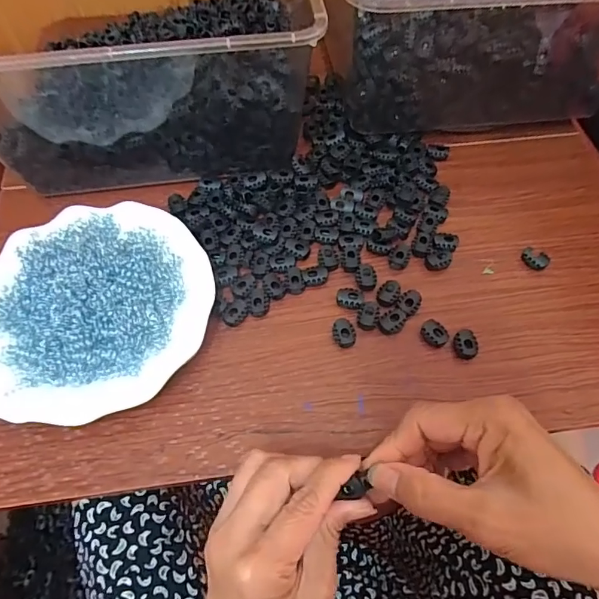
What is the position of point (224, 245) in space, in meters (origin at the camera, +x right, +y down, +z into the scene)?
(-0.065, -0.047, 0.394)

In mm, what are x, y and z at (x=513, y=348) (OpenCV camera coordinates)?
(169, 38, 357)

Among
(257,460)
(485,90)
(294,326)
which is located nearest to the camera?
(257,460)

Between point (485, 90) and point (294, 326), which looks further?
point (485, 90)

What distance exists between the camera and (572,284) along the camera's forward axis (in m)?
0.38

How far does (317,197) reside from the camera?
1.366 feet

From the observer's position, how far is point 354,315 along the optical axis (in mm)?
365

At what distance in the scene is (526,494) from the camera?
0.21 m

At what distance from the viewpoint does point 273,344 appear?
36.2 cm

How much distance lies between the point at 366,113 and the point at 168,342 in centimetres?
27.8

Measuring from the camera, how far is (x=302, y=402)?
341 mm

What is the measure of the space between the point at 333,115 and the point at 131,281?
0.27 metres

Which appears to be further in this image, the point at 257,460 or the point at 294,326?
the point at 294,326

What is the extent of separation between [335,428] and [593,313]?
0.761 ft

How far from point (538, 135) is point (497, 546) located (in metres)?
0.42

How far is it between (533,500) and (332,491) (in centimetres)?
9.7

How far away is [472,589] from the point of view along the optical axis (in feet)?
1.32

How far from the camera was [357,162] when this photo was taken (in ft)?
1.41

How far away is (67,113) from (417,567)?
585 mm

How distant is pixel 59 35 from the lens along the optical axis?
0.53 metres

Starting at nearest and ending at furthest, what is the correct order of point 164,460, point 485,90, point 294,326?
1. point 164,460
2. point 294,326
3. point 485,90

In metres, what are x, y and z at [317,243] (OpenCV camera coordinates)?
(0.016, -0.049, 0.394)

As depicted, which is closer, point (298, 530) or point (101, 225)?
point (298, 530)
